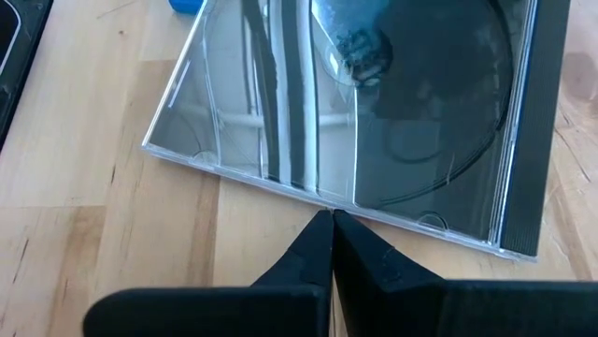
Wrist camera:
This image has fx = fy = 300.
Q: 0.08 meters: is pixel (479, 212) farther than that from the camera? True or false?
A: True
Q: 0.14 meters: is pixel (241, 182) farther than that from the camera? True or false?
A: False
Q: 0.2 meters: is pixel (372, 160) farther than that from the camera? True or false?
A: False
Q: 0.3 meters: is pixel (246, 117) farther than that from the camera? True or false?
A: False
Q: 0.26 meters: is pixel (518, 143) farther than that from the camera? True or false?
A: False
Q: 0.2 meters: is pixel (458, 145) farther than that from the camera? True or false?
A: False
